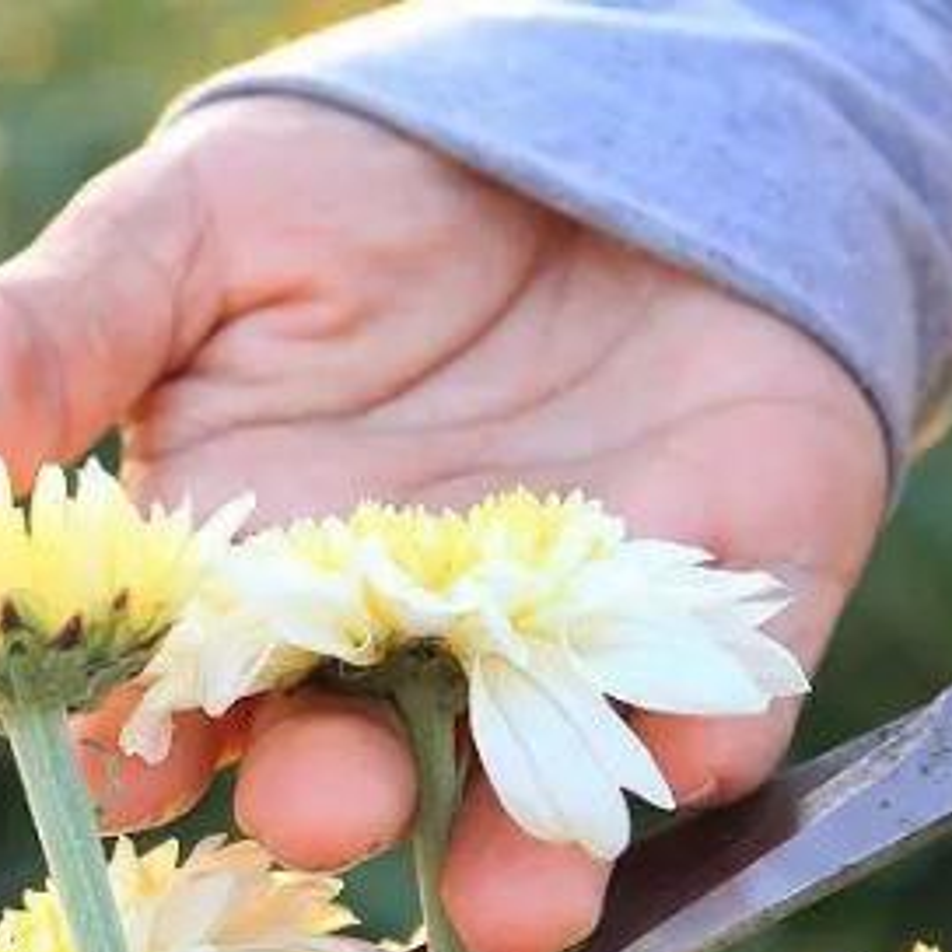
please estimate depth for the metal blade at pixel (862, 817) ~55.3 cm
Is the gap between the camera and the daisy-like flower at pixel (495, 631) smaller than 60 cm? Yes
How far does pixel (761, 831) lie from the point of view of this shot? ~55.6 cm
